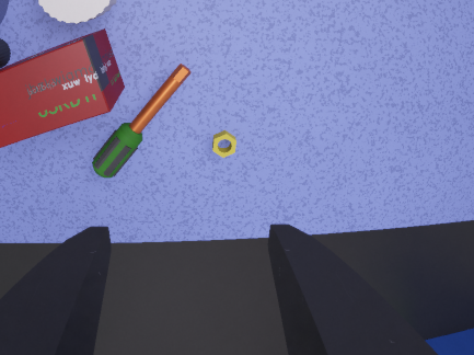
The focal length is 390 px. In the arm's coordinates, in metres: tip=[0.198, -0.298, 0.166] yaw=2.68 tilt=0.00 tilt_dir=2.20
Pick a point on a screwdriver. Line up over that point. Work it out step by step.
Screwdriver: pixel (131, 132)
Where the gripper would land: (187, 115)
Gap right in the image ≈ -0.038 m
Gap up in the image ≈ -0.005 m
Image right, in the arm's axes = (cos(yaw), sin(yaw)) = (cos(2.68), sin(2.68)) = (-0.895, 0.445)
Image up, in the arm's axes = (-sin(yaw), cos(yaw)) = (-0.445, -0.895)
Move = gap right × image right + gap up × image up = -0.038 × (-0.895, 0.445) + (-0.005) × (-0.445, -0.895) = (0.036, -0.012) m
Goal = tip + move = (0.198, -0.298) + (0.036, -0.012) = (0.234, -0.310) m
Distance to move = √(0.036² + (-0.012)²) = 0.038 m
Already lined up (within 0.02 m)? 0.038 ≥ 0.02, so no
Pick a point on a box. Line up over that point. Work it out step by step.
Box: pixel (49, 90)
Where the gripper would land: (187, 115)
Gap right in the image ≈ -0.076 m
Gap up in the image ≈ 0.037 m
Image right, in the arm's axes = (cos(yaw), sin(yaw)) = (cos(2.68), sin(2.68)) = (-0.895, 0.445)
Image up, in the arm's axes = (-sin(yaw), cos(yaw)) = (-0.445, -0.895)
Move = gap right × image right + gap up × image up = -0.076 × (-0.895, 0.445) + 0.037 × (-0.445, -0.895) = (0.052, -0.067) m
Goal = tip + move = (0.198, -0.298) + (0.052, -0.067) = (0.250, -0.365) m
Distance to move = √(0.052² + (-0.067)²) = 0.085 m
Already lined up (within 0.02 m)? 0.085 ≥ 0.02, so no
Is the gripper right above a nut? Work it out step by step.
Nut: pixel (223, 150)
Where the gripper would land: (187, 115)
Gap right in the image ≈ 0.026 m
Gap up in the image ≈ -0.025 m
Image right, in the arm's axes = (cos(yaw), sin(yaw)) = (cos(2.68), sin(2.68)) = (-0.895, 0.445)
Image up, in the arm's axes = (-sin(yaw), cos(yaw)) = (-0.445, -0.895)
Move = gap right × image right + gap up × image up = 0.026 × (-0.895, 0.445) + (-0.025) × (-0.445, -0.895) = (-0.012, 0.034) m
Goal = tip + move = (0.198, -0.298) + (-0.012, 0.034) = (0.186, -0.264) m
Distance to move = √((-0.012)² + 0.034²) = 0.036 m
Lined up (within 0.02 m)? 0.036 ≥ 0.02, so no
